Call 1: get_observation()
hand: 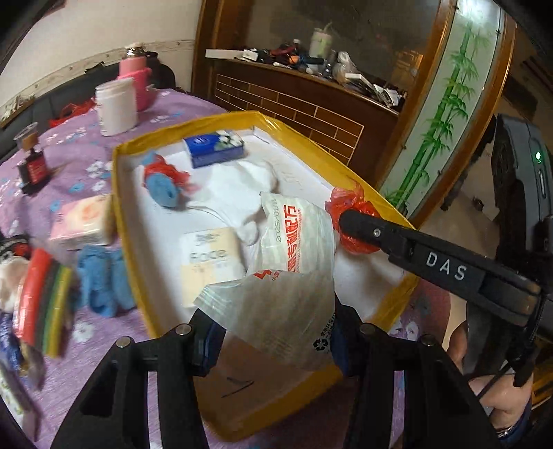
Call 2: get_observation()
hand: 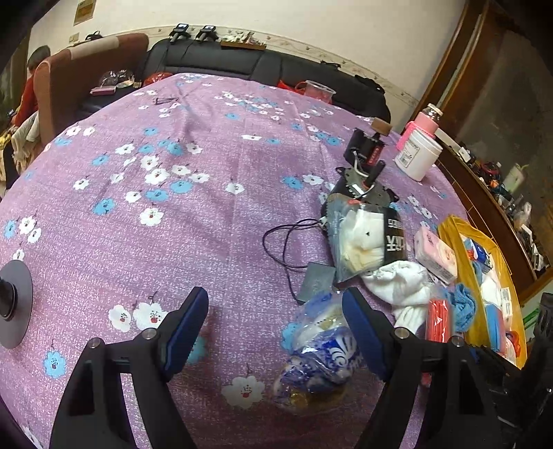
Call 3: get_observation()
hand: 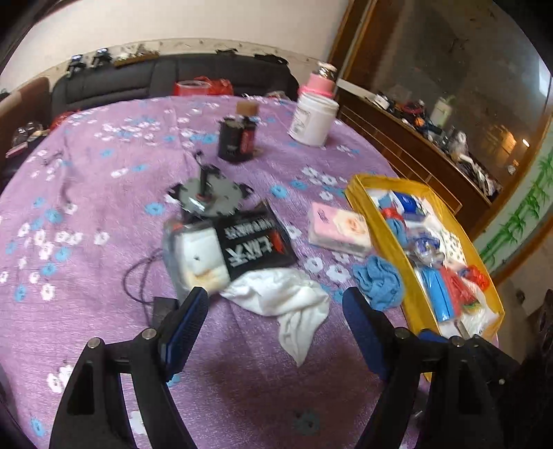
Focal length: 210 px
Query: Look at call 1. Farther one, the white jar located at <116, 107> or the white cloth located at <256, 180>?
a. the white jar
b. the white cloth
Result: a. the white jar
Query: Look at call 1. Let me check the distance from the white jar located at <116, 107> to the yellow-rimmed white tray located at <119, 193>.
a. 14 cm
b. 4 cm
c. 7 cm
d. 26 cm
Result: d. 26 cm
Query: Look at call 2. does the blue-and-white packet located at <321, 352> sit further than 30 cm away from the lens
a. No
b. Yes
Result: a. No
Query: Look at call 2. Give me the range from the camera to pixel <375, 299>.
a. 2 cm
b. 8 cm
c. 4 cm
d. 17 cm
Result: d. 17 cm
